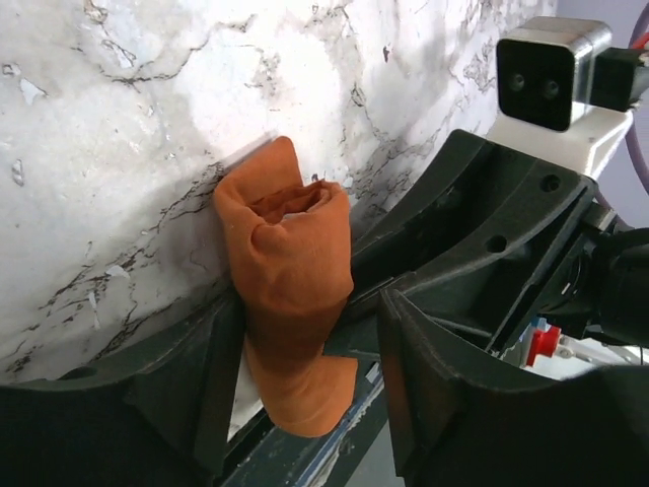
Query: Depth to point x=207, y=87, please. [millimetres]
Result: about 122 mm
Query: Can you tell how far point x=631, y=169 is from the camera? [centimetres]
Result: about 57.1 cm
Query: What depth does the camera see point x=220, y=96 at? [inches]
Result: about 5.0 in
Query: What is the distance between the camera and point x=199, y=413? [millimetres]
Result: about 100 mm
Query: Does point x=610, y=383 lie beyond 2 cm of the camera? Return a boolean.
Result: true
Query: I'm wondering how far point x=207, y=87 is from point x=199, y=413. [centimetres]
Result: about 9.4 cm
